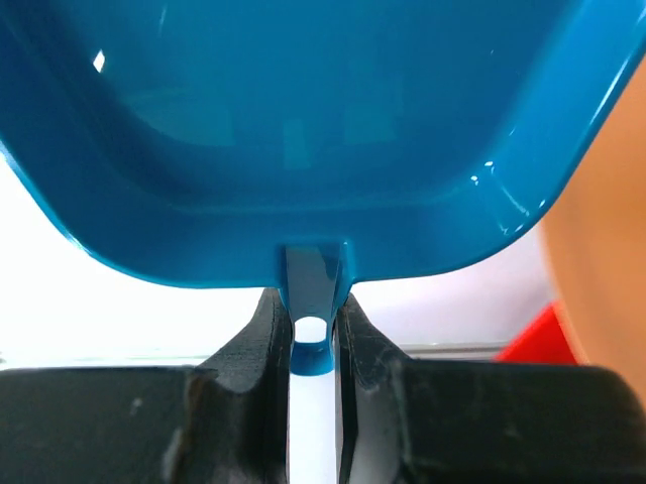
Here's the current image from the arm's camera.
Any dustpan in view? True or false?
True
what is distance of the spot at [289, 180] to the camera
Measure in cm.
Approximately 11.3 centimetres
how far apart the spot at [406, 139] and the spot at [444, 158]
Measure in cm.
Approximately 1.3 centimetres
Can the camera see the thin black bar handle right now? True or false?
False
